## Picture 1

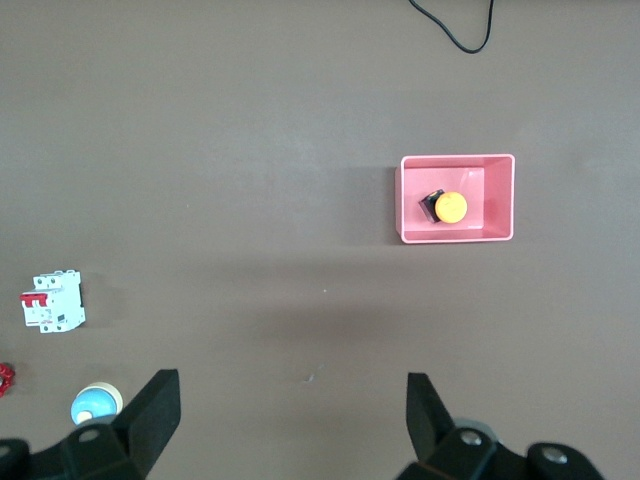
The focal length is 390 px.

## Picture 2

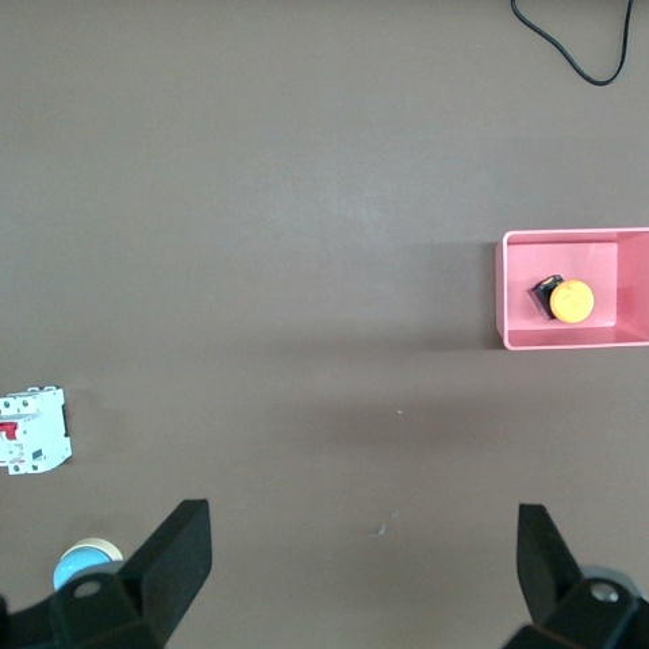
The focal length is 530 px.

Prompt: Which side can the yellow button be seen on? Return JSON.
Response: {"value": "right"}

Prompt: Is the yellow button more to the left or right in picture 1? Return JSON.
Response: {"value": "right"}

